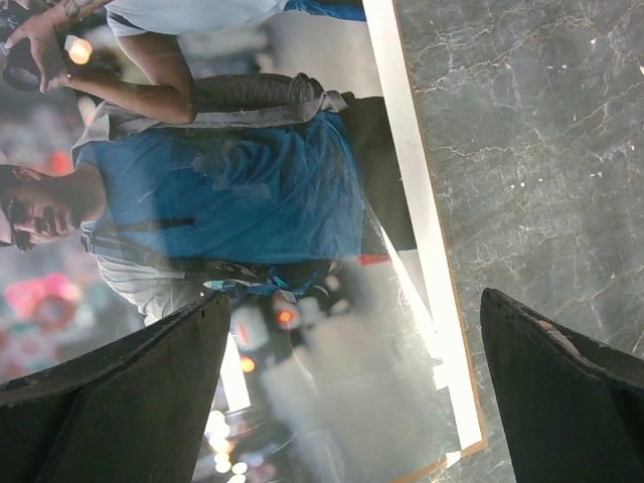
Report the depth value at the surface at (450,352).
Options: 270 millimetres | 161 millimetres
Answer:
270 millimetres
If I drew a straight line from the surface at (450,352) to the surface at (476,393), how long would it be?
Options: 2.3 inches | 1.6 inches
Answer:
1.6 inches
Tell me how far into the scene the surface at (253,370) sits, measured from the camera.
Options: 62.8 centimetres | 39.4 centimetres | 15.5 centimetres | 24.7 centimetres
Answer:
24.7 centimetres
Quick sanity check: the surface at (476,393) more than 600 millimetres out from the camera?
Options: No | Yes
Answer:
No
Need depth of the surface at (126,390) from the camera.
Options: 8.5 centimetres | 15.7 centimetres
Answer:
8.5 centimetres
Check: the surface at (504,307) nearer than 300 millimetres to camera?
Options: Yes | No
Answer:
Yes
